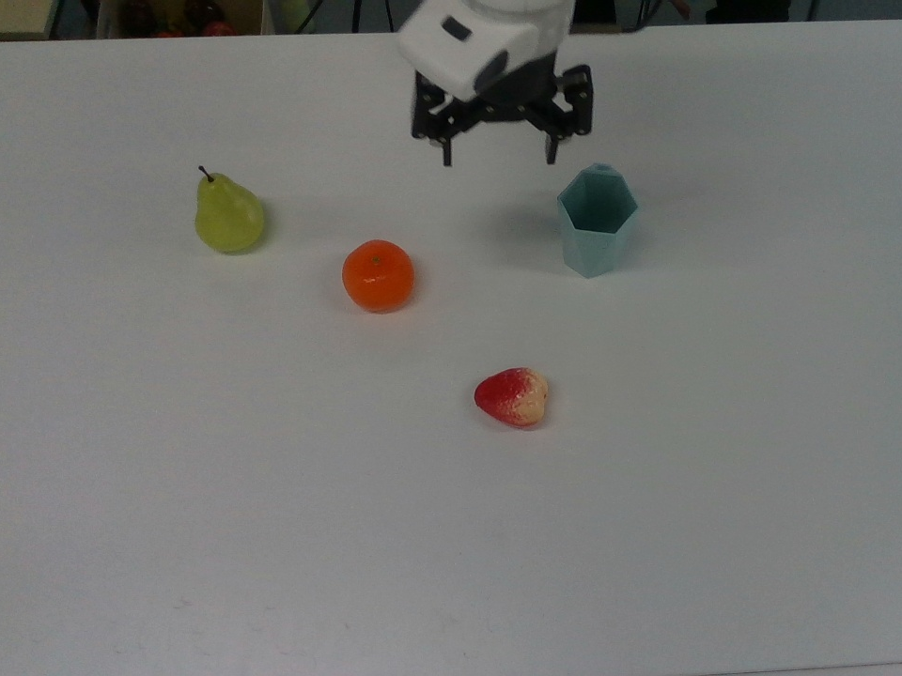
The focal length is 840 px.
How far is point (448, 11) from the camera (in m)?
0.553
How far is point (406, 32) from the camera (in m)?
0.556
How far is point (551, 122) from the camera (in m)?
0.696
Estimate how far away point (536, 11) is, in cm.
54.8
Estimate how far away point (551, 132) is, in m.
0.714
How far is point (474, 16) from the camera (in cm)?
55.1
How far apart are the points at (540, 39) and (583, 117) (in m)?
0.132
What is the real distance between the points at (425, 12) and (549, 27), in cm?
8.3
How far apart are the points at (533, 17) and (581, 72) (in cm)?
12.8
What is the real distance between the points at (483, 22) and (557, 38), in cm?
6.3
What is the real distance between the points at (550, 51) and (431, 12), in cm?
9.5
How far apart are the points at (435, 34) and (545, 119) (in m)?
0.158
